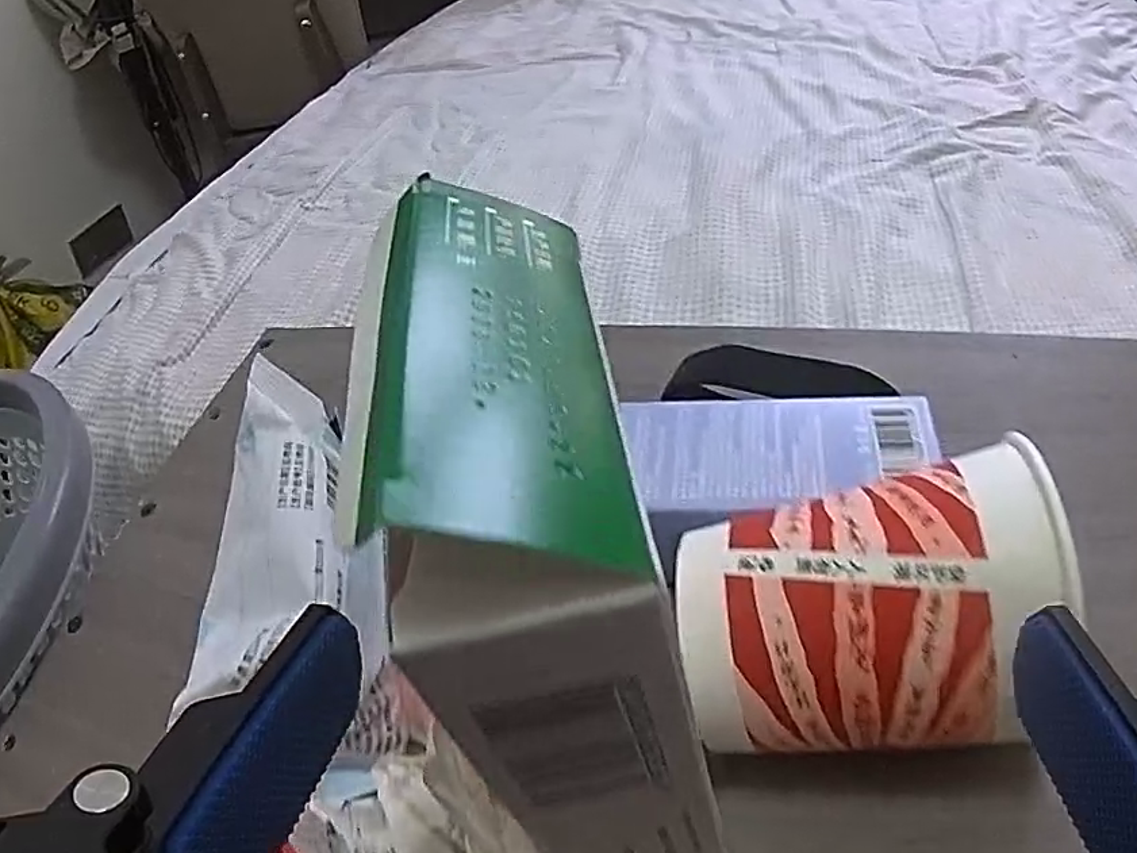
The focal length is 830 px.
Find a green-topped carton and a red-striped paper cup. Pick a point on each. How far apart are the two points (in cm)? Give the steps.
Green-topped carton: at (531, 568), depth ≈ 8.3 cm
Red-striped paper cup: at (869, 608), depth ≈ 15.4 cm
Gap across the image ≈ 5.6 cm
Depth gap = 15.4 - 8.3 = 7.1 cm
Straight-line distance = √(gap across the image² + depth gap²) = √(5.6² + 7.1²) = 9.0 cm
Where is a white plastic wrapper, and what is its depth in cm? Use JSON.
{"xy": [275, 554], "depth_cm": 17.6}
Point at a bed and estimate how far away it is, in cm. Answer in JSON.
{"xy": [883, 162], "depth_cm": 63.7}
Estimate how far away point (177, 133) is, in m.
1.316
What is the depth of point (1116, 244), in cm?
52.8
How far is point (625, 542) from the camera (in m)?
0.085
